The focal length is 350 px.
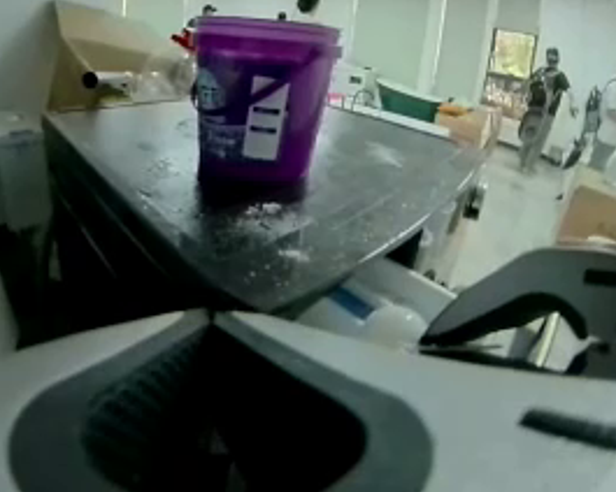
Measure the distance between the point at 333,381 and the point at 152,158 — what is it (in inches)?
13.83

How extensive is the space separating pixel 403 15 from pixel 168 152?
19.925 ft

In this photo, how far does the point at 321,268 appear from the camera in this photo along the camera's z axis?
255 millimetres

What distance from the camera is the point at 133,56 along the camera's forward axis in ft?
3.677

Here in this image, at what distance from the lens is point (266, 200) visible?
0.327m

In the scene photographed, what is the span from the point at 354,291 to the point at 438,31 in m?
6.015

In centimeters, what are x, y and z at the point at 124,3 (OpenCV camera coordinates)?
(-283.6, -383.0, 415.3)

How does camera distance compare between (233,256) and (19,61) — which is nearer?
(233,256)

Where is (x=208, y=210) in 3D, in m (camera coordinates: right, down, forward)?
(-0.084, -0.029, 0.290)

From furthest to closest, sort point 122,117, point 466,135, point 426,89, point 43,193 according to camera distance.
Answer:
point 426,89
point 466,135
point 43,193
point 122,117

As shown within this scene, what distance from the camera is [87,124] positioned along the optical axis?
41.9 centimetres

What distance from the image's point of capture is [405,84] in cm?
551.4

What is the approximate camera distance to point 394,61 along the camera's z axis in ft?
17.761

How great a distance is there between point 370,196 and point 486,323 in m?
0.208

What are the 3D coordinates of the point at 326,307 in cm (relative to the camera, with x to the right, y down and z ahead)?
(1.6, 5.1, 30.5)

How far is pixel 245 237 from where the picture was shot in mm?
268

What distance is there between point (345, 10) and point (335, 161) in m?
6.062

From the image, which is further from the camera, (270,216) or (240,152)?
(240,152)

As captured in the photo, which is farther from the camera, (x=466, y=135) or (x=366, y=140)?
(x=466, y=135)

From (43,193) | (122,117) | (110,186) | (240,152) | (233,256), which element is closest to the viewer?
(233,256)

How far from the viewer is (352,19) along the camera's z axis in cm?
521.7

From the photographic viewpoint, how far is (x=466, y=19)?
15.583 ft

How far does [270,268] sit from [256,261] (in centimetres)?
1.2
